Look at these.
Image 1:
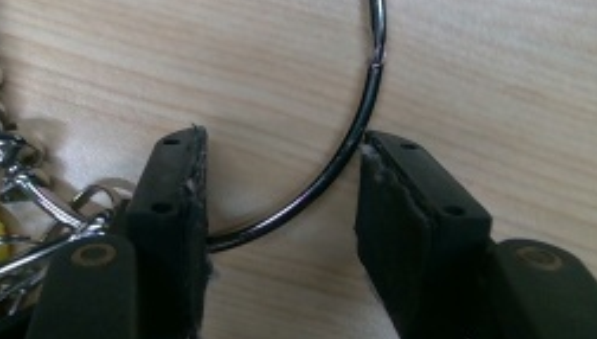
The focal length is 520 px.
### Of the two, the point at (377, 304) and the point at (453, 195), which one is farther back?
point at (377, 304)

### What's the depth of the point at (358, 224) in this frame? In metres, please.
0.111

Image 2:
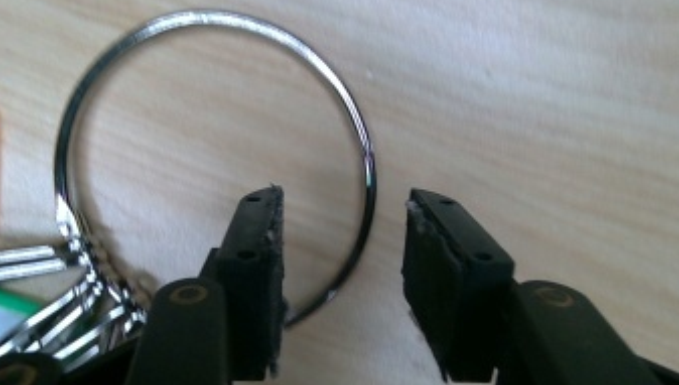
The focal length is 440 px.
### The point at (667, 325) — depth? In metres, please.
0.143

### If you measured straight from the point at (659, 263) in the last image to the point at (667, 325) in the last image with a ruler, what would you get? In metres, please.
0.021

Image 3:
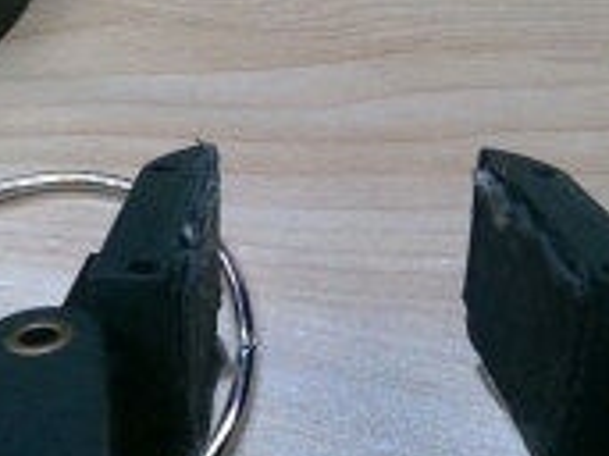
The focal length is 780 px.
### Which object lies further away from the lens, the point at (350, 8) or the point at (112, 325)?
point at (350, 8)

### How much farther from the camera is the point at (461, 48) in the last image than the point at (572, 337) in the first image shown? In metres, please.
0.147

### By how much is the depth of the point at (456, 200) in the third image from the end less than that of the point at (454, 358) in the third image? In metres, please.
0.075

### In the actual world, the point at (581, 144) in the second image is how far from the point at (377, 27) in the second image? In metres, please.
0.068

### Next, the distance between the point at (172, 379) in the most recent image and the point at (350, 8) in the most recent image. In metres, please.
0.163

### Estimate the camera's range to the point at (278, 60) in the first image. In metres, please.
0.106

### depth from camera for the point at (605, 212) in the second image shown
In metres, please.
0.136

